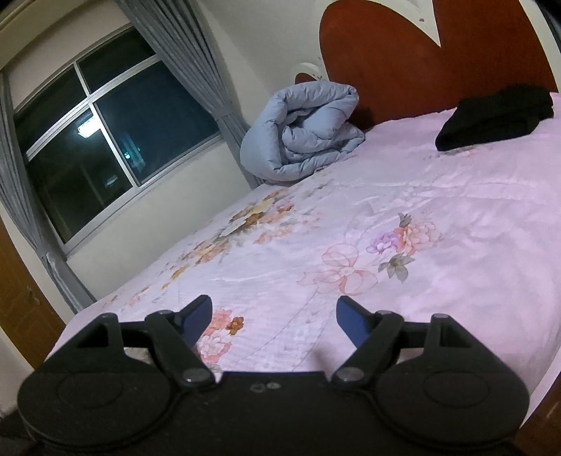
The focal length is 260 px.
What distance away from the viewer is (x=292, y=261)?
1.356 ft

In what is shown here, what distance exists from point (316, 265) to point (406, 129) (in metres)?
0.67

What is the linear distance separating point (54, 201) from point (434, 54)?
245.1 cm

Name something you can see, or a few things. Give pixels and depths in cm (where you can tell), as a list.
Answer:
- rolled grey-blue duvet [301, 134]: 90.1 cm
- bare sheet [438, 196]: 33.7 cm
- red headboard [403, 59]: 63.7 cm
- black folded garment [495, 115]
- window [101, 147]

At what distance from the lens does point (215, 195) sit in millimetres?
1831

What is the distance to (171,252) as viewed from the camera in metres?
1.16

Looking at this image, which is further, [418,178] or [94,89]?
[94,89]

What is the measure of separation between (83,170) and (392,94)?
205.7 centimetres

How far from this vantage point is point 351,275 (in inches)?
11.85

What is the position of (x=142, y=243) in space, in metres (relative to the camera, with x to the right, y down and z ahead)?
(-0.962, 0.019, 1.705)

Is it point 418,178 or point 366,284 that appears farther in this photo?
point 418,178

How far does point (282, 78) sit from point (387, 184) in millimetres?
1404

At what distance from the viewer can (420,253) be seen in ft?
0.86

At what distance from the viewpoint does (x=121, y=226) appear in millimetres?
1650

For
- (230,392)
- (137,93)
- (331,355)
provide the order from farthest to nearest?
(137,93), (331,355), (230,392)

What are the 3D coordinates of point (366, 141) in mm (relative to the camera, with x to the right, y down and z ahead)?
(362, -399, 949)

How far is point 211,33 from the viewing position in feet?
5.11

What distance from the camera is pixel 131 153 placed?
1.65m
